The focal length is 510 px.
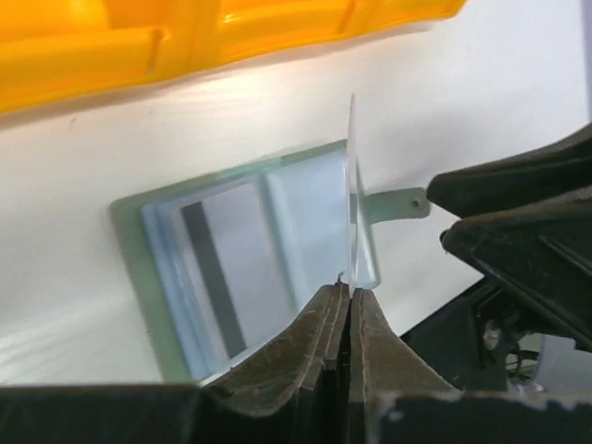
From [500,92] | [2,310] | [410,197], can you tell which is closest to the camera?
[2,310]

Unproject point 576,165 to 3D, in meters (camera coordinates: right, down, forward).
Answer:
(0.141, -0.029, 0.240)

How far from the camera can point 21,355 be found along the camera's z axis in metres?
0.229

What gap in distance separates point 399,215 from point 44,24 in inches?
9.19

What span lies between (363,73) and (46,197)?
22.2 cm

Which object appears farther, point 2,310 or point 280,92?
point 280,92

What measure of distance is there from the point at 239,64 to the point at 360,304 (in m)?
0.212

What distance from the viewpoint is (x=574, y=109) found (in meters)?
0.634

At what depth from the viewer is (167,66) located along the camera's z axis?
23.1cm

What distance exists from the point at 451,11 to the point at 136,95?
0.800 ft

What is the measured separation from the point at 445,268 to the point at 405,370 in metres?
0.372

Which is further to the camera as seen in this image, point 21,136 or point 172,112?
point 172,112

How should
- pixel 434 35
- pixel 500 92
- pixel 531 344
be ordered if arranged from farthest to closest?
pixel 531 344 > pixel 500 92 > pixel 434 35

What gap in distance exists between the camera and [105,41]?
8.07 inches

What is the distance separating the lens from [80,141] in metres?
0.243

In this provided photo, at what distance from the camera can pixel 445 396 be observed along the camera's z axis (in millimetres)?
32

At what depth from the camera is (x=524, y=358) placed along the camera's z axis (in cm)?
54.1

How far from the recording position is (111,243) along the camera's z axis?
0.253 meters

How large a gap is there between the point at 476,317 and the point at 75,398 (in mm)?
467

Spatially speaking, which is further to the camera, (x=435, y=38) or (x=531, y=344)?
(x=531, y=344)

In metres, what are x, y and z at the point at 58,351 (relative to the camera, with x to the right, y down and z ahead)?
(-0.103, 0.057, 0.238)

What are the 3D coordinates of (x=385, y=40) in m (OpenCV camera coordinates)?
(0.068, -0.135, 0.379)

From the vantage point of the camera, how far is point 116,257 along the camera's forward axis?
0.254m
